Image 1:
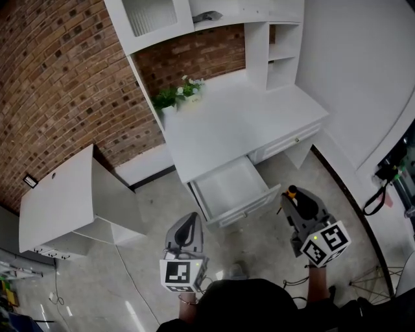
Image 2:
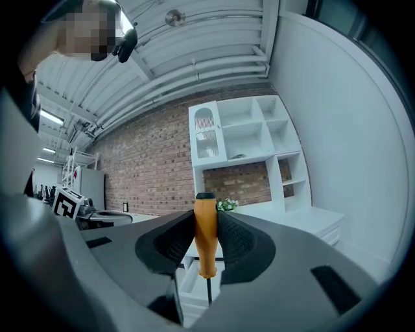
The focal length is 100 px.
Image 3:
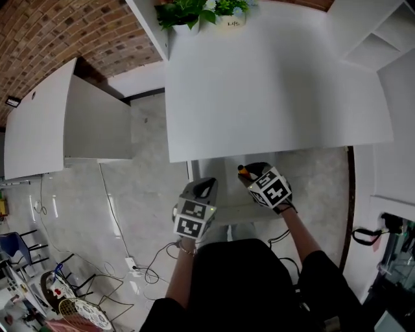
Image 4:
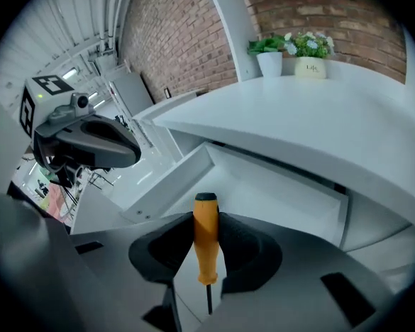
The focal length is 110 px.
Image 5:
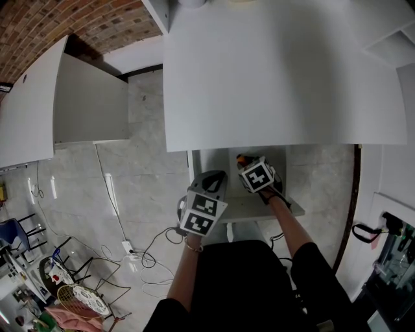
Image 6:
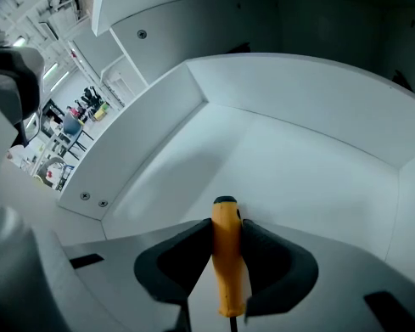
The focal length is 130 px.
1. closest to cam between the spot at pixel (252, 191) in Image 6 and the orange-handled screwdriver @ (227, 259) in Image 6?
orange-handled screwdriver @ (227, 259) in Image 6
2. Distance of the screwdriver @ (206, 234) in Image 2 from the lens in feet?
0.3
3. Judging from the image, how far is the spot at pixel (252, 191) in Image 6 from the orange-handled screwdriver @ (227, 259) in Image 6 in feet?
0.2
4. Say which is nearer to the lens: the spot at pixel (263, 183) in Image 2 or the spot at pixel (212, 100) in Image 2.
spot at pixel (263, 183) in Image 2
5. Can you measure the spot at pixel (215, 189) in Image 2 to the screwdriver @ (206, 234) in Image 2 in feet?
3.2
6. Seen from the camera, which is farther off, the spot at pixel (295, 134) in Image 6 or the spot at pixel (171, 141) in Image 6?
spot at pixel (171, 141) in Image 6
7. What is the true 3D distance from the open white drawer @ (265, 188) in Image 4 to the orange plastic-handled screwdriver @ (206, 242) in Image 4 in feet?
0.6
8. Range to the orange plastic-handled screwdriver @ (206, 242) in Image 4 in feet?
0.3
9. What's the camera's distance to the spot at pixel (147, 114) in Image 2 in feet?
5.0
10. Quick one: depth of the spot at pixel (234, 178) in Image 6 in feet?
0.4
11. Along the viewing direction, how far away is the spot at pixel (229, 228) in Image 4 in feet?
0.3
